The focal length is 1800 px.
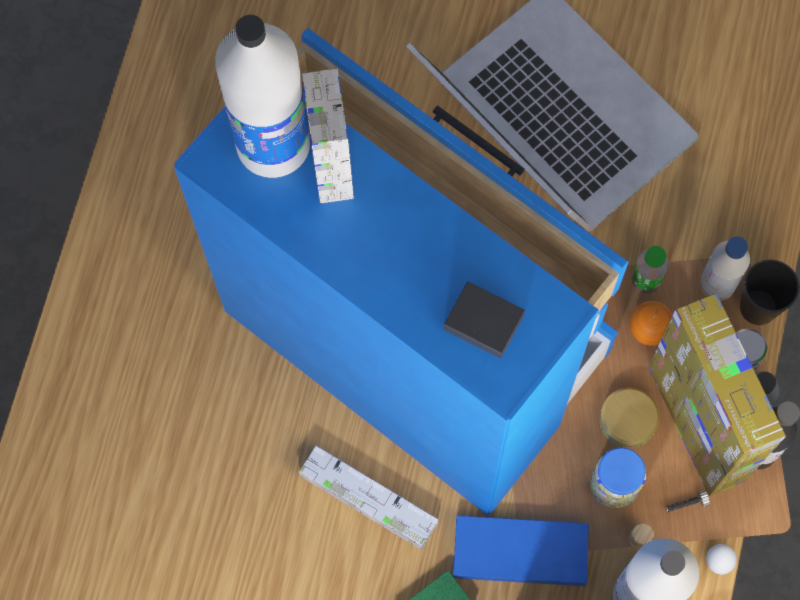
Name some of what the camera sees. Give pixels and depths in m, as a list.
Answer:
- can (629, 418): 2.603 m
- box (484, 319): 2.044 m

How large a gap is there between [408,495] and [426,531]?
7.4 cm

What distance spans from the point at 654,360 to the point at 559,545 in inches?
11.91

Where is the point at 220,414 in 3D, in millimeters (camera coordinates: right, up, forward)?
(-264, -169, 2646)

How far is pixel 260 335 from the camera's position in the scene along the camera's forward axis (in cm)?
265.4

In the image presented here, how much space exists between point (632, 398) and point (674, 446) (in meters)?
0.096

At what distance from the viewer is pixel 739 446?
7.655 feet

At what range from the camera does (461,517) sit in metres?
2.568

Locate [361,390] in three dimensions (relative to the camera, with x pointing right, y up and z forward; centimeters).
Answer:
(-5.3, -12.4, 247.1)

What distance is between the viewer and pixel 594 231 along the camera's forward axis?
272.5 centimetres

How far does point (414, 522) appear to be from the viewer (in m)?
2.559

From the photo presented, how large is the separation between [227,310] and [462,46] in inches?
22.19

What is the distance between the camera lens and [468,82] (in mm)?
2786

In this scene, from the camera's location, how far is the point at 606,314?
8.813 ft

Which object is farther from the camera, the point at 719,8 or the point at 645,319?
the point at 719,8

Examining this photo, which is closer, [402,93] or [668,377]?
[668,377]

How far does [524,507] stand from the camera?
8.535 ft

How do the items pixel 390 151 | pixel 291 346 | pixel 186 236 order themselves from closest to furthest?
pixel 390 151
pixel 291 346
pixel 186 236
